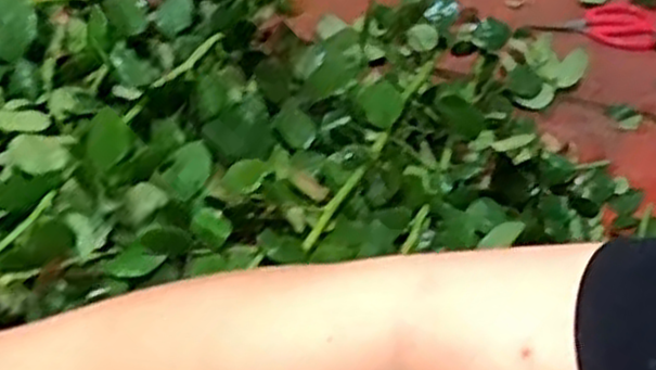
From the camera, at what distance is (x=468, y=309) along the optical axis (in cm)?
27.7

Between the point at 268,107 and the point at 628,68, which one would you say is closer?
the point at 268,107

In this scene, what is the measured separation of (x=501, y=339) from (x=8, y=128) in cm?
46.3

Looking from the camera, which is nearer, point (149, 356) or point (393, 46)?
point (149, 356)

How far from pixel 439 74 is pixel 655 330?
1.879ft

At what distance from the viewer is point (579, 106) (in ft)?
3.07

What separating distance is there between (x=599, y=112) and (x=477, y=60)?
240 millimetres

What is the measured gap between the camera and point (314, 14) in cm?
99.8

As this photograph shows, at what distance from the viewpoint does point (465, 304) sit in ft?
0.91

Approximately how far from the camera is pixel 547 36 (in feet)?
3.12

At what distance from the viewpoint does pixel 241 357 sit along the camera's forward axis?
30.9cm

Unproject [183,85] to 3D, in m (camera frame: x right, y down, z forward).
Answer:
(-0.110, -0.077, 0.676)

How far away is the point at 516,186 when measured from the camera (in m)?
0.74

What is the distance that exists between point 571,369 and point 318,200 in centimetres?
35.5

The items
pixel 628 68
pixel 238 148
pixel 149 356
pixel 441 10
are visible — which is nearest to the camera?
pixel 149 356

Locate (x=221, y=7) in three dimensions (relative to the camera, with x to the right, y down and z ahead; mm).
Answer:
(-91, -155, 758)

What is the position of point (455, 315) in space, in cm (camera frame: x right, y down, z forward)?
(4.2, 4.3, 27.7)

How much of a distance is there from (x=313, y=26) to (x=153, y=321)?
713 mm

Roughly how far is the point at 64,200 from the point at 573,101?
56.3 centimetres

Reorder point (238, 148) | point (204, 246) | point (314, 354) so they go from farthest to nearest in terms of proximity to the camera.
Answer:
point (238, 148), point (204, 246), point (314, 354)

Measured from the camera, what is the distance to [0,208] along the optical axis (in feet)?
1.89

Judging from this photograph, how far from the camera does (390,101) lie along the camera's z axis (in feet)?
2.17
